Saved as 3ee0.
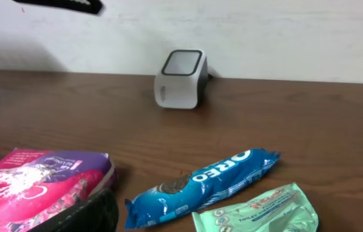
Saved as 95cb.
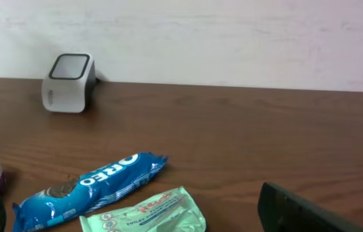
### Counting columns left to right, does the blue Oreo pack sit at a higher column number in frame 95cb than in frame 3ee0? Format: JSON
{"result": "no"}

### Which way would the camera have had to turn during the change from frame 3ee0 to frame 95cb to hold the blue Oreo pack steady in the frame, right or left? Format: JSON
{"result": "left"}

